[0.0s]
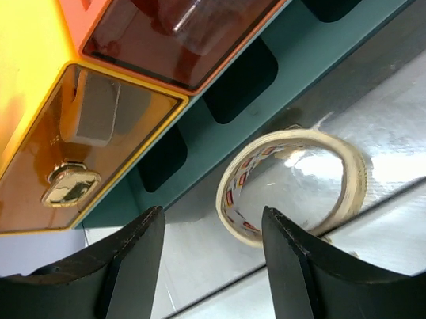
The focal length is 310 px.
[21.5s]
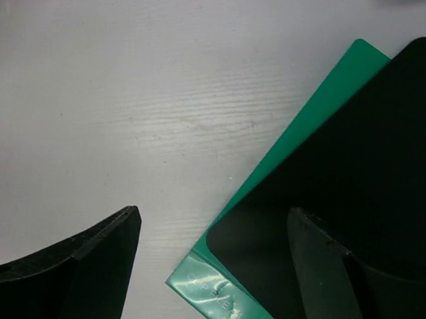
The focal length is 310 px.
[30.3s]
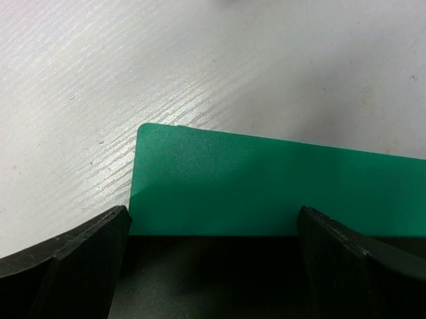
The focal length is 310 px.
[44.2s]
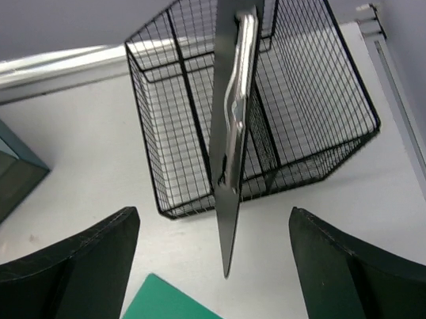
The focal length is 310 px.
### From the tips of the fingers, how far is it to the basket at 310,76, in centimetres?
Straight-line range from the fingertips to the basket at 310,76: 44.9 centimetres.

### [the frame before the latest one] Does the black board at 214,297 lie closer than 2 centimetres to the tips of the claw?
No

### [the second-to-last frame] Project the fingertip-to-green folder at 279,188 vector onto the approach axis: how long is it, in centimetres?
Along the tool axis, the green folder at 279,188 sits beyond the tool tip by 0.8 centimetres.

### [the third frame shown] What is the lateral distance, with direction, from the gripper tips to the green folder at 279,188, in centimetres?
The sideways correction needed to align the end effector with the green folder at 279,188 is 3.1 centimetres right.

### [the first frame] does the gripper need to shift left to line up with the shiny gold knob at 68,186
Yes

